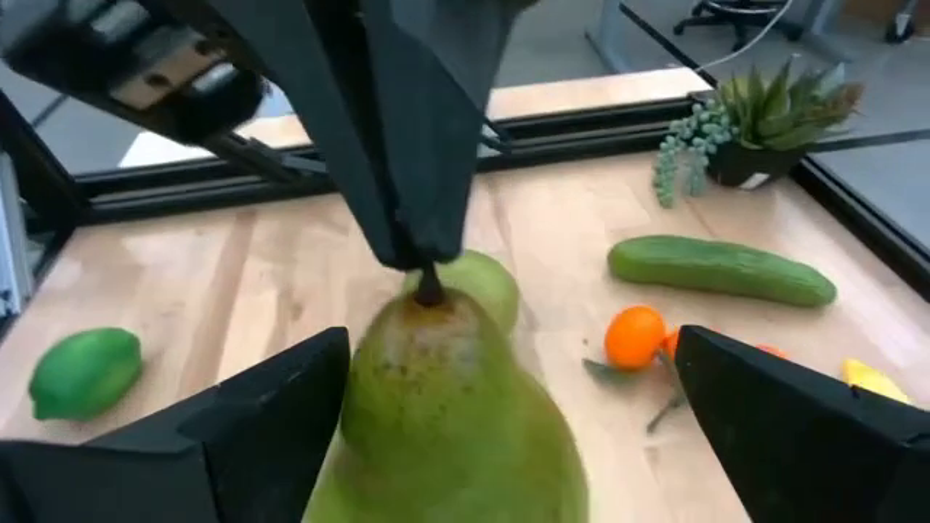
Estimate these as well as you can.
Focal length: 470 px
To move the cucumber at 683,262 toward the frame edge it is already nearest, should the wrist yaw left or right?
=> left
In a sideways sweep starting at the far left edge of the camera view, does the gripper line up with the green fruit at 89,369 after or before its current spot?
=> before
Say the cucumber is blown leftward. Does it drift toward the edge or the middle of the image?
=> the middle
Drag the green fruit at 89,369 horizontally toward the nearest side edge of the frame. Which of its sides is at the back, left or right?
=> right
When handing tools across in bottom-to-top image order, which of the green pear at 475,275 or the green fruit at 89,369 passes over last?
=> the green pear
